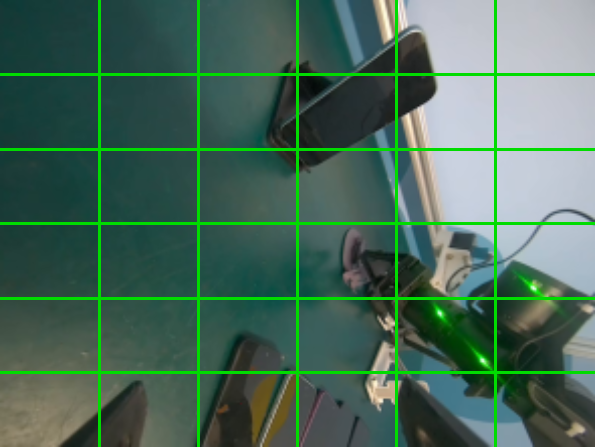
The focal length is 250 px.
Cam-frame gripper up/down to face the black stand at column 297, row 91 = up
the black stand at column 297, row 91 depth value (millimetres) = 317
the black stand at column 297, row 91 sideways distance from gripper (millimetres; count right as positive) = +37
